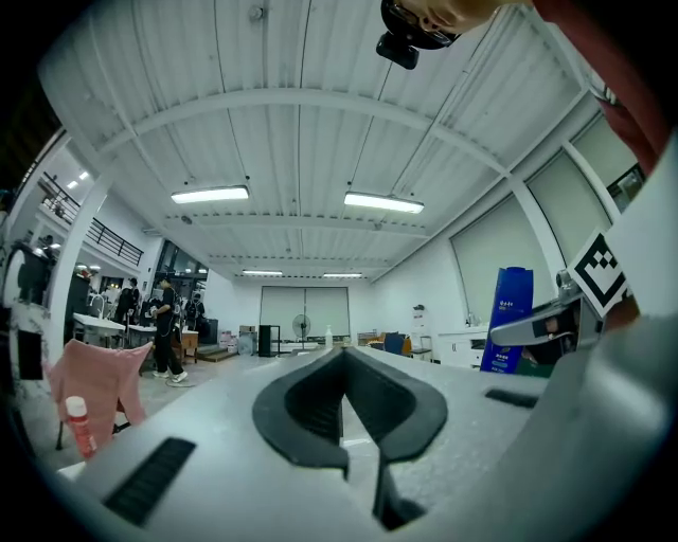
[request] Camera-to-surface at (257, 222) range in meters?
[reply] about 2.56 metres
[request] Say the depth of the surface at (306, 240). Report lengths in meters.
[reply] about 3.60 metres
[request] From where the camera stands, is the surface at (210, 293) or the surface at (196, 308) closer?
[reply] the surface at (196, 308)
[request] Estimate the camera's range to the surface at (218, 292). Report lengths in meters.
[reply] about 5.05 metres
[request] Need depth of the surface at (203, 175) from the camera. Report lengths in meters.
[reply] about 1.64 metres
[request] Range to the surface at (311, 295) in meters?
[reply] about 5.74 metres
